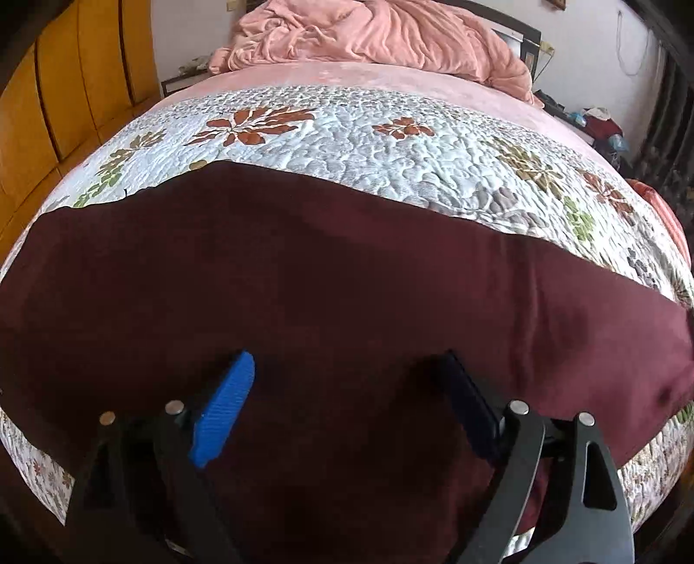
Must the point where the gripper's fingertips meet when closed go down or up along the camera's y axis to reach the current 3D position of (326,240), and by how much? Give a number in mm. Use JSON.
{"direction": "up", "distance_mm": 60}

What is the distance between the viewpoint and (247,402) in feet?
0.325

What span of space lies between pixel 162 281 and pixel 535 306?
0.218 metres

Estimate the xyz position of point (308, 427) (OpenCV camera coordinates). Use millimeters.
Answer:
(-16, 56, 96)

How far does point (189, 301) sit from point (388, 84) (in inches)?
28.40

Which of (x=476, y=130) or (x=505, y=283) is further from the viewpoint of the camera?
(x=476, y=130)

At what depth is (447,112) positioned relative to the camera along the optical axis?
406 millimetres

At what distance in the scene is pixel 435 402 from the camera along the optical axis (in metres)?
0.104

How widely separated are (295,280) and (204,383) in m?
0.066

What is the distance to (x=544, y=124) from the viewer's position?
0.612 meters

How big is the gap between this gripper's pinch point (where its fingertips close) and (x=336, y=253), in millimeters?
53

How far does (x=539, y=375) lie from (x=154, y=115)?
2.639 ft

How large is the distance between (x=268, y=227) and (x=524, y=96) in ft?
5.041

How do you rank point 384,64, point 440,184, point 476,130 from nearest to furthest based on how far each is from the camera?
point 440,184, point 476,130, point 384,64

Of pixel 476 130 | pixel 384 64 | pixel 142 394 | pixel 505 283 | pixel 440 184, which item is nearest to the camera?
pixel 142 394

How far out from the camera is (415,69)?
88.9 cm

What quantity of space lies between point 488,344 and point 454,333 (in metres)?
0.020

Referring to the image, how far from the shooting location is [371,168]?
0.784ft

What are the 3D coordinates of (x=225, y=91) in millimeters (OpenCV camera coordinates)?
(-302, -477, 475)

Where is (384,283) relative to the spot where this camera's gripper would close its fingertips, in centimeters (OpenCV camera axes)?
(1.8, -3.6, 0.3)

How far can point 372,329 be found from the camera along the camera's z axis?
0.396 feet

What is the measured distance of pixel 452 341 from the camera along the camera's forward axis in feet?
0.394

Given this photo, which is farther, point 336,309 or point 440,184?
point 440,184

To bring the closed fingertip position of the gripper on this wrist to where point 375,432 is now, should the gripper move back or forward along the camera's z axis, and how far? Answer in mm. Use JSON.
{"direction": "back", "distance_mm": 34}

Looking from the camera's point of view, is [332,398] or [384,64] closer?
[332,398]

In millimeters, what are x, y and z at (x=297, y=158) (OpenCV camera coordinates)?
(-52, -129, 245)

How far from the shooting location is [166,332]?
0.111m
